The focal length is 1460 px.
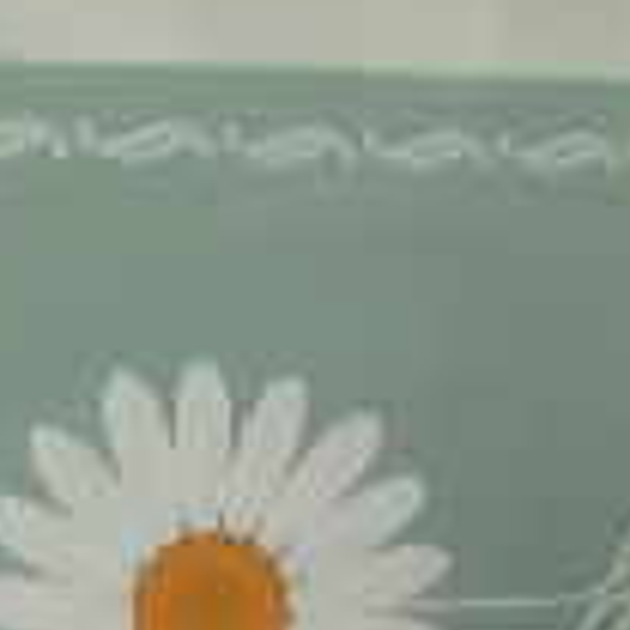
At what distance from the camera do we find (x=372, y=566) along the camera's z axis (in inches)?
13.78

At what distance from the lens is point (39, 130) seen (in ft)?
1.098

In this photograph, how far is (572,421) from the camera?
370mm

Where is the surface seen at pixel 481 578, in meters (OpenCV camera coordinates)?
(0.041, 0.065, 0.360)

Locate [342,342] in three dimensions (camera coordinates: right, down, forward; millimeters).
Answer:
(6, 7, 353)

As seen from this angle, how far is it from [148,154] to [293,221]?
3.8 cm

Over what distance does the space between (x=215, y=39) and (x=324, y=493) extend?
110 millimetres

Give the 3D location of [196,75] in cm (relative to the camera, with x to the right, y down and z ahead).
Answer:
(-2.8, -5.6, 34.8)

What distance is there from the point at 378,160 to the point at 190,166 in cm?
4.7

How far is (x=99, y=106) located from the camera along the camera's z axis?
0.340 m

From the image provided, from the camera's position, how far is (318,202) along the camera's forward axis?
0.354m

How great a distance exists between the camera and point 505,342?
1.201 ft

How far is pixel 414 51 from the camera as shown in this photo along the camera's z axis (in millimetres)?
365

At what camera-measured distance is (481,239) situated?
1.202 ft

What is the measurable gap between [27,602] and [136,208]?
0.094 meters

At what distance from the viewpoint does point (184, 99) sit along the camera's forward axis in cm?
34.6
